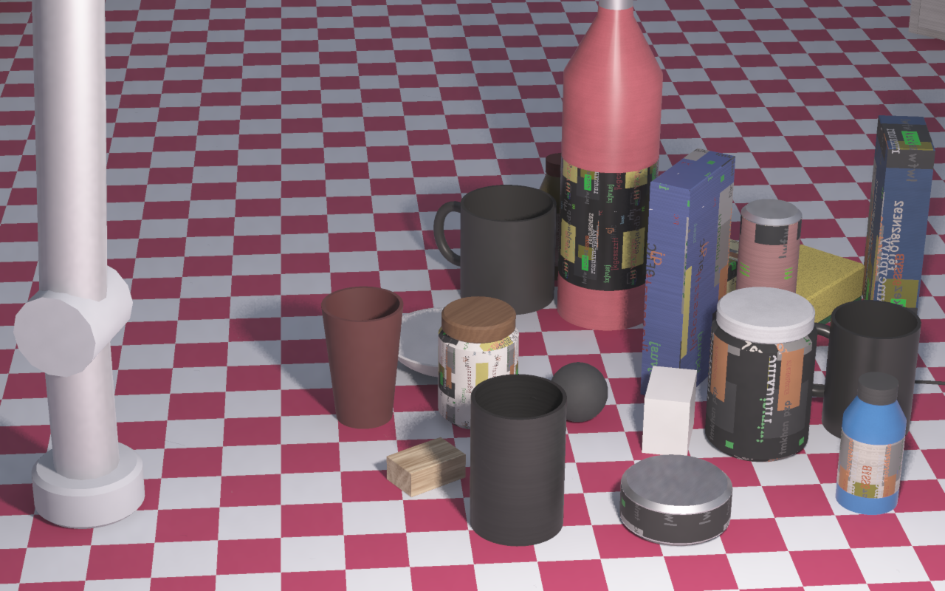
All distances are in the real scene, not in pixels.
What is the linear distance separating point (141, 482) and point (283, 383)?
225 mm

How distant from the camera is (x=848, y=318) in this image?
1687mm

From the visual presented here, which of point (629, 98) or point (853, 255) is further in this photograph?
point (853, 255)

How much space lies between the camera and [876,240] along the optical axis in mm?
1833

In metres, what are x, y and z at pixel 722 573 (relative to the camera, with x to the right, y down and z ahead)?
(0.184, 0.205, 1.491)

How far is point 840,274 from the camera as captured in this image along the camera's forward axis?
6.138 feet

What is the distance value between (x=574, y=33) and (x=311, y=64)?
1.169 feet

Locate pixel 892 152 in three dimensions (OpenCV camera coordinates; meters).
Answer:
(0.369, -0.126, 1.782)

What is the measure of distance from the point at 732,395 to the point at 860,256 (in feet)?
1.447

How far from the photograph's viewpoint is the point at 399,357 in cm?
174.5

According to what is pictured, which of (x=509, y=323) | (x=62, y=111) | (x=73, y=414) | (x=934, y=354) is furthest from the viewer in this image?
(x=934, y=354)

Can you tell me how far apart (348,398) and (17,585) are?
1.077 ft

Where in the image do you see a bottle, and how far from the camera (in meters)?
(607, 171), 1.784 meters

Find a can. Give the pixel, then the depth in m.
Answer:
(675, 500), 1.516 m

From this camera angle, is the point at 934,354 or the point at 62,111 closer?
the point at 62,111

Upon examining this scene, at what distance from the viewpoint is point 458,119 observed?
2343 millimetres

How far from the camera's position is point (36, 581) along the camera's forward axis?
4.842ft

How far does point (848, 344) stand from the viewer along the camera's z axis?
1636mm

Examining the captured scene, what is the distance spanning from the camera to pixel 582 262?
183.0 centimetres
